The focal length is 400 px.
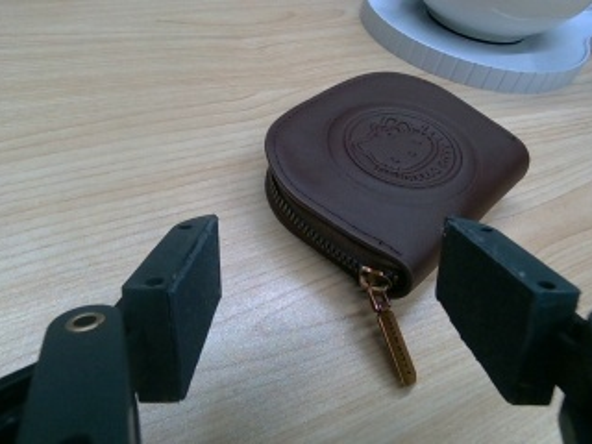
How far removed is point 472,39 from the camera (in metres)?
0.276

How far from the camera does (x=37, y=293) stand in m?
0.133

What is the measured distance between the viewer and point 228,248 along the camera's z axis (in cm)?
15.5

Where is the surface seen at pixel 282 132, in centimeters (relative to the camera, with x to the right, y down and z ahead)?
(-0.6, -3.6, 16.2)

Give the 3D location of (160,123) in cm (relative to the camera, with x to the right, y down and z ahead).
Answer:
(-6.7, -4.9, 19.6)

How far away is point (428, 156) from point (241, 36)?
16.4 cm

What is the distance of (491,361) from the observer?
0.080 meters

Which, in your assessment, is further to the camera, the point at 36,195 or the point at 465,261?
the point at 36,195

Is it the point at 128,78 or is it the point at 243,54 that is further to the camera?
the point at 243,54

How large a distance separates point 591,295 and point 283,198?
0.132 m

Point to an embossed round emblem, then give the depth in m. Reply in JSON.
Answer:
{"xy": [396, 171], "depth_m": 0.156}

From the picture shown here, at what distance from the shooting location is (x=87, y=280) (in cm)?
13.8

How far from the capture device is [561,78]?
0.884 ft

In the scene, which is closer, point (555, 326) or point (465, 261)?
point (555, 326)

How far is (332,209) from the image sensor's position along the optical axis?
14.1cm

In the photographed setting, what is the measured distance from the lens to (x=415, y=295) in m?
0.154

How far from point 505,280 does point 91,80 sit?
218mm

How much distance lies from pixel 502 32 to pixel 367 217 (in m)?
0.206
